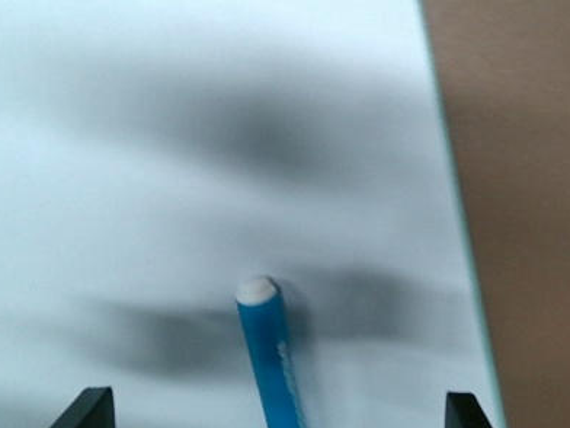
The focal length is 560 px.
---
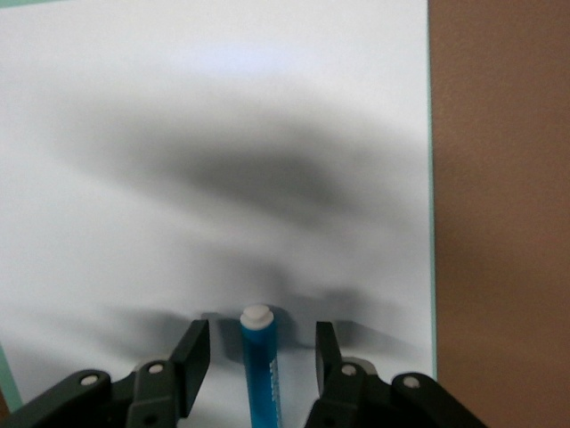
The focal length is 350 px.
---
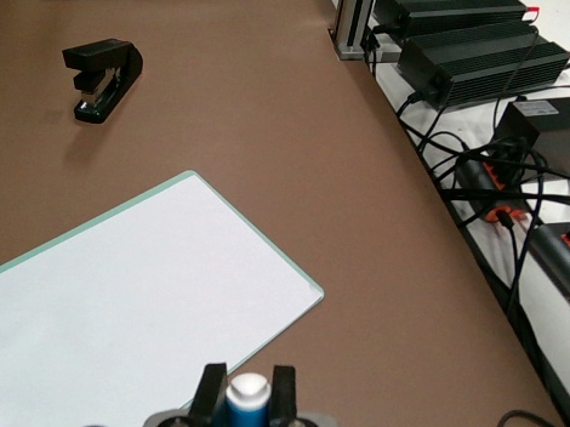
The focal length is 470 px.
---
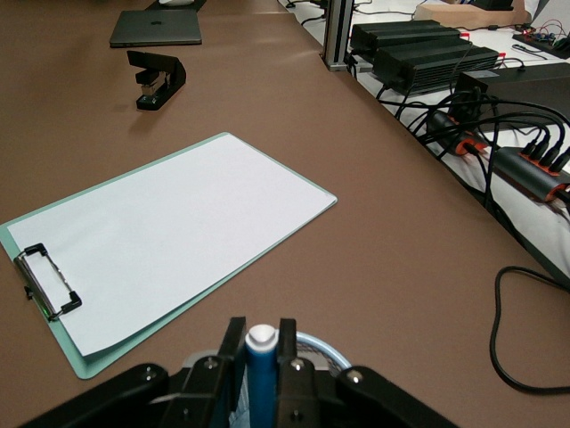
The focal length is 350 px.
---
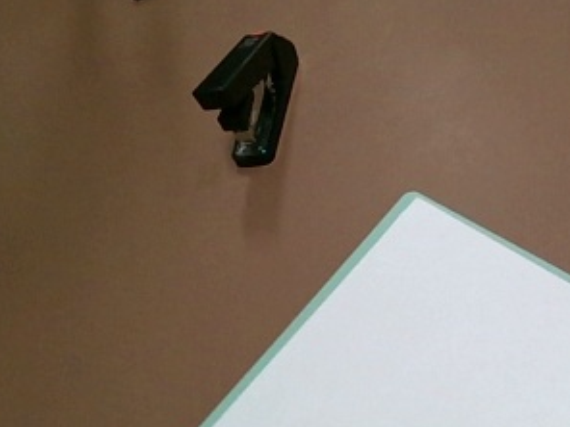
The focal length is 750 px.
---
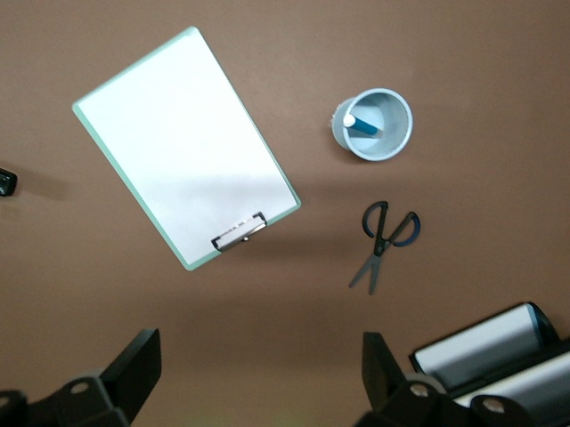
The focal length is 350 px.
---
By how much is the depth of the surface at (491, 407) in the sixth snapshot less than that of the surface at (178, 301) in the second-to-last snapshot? 53.7 cm.
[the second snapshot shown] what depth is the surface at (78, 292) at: 16.1 cm.
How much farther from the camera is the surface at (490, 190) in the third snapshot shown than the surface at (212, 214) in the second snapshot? 37.2 cm.
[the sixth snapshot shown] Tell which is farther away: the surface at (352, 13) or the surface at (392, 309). The surface at (392, 309).
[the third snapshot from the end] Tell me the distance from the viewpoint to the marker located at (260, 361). 14.1 cm.
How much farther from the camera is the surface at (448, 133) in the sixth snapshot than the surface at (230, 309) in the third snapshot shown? 10.5 cm.
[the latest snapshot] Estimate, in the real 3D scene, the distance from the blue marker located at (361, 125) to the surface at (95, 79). 39.1 cm.
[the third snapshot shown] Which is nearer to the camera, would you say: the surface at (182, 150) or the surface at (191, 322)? The surface at (191, 322).
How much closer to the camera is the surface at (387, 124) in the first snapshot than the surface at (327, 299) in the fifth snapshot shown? 36.3 cm.
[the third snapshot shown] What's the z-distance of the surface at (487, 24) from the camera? 77.8 cm.
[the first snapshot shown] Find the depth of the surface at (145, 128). 20.7 cm.
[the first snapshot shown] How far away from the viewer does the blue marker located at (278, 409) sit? 22.4 cm.
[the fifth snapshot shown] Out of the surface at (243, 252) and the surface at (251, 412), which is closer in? The surface at (251, 412).
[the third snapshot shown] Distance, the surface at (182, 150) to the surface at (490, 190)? 36.1 cm.
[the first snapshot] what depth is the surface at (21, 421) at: 24.1 cm.
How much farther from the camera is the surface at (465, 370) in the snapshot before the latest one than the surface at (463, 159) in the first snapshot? 27.8 cm.
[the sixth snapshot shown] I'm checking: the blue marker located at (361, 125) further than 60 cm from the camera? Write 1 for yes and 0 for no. 0
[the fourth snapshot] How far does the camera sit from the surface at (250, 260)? 34.3 cm.
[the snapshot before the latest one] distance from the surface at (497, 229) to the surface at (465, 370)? 11.4 cm.
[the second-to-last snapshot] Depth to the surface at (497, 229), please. 53.9 cm.
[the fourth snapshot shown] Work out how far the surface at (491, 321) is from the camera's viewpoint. 30.3 cm.
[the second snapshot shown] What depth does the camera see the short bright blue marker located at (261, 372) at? 15.9 cm.
